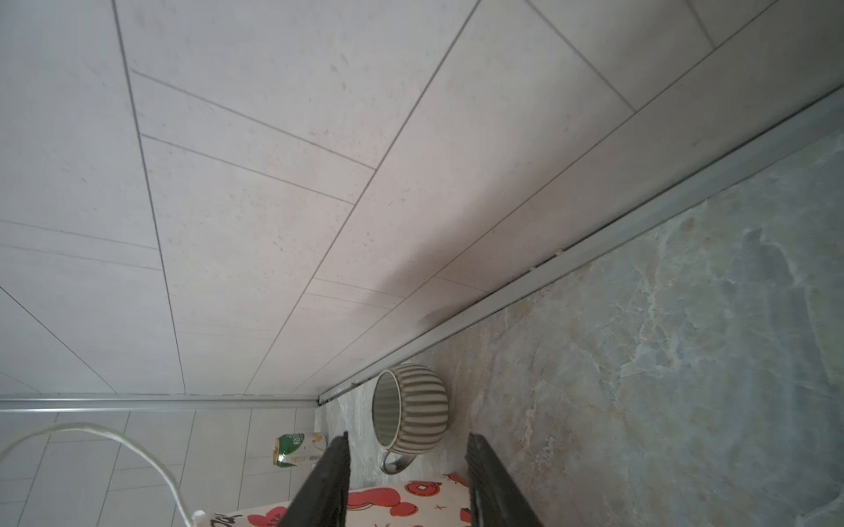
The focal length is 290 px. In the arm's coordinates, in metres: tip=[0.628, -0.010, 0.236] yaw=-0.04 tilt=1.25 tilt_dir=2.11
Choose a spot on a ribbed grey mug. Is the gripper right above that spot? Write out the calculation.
Ribbed grey mug: at (409, 398)
Going straight down, the gripper lands at: (677, 442)
Offset right in the picture ≈ -0.216 m
Offset up in the picture ≈ 0.041 m
Picture right, in the arm's axes = (cos(yaw), sin(yaw)) = (cos(-0.04), sin(-0.04)) = (0.999, -0.040)
Picture up, in the arm's axes = (-sin(yaw), cos(yaw)) = (0.040, 0.999)
Move = offset right · picture right + offset up · picture up = -0.216 · (0.999, -0.040) + 0.041 · (0.040, 0.999) = (-0.214, 0.050) m
Target = tip + move = (0.628, -0.010) + (-0.214, 0.050) = (0.414, 0.040) m
Distance to move = √((-0.214)² + 0.050²) = 0.220 m
Lined up (within 0.02 m)? 0.220 ≥ 0.02, so no
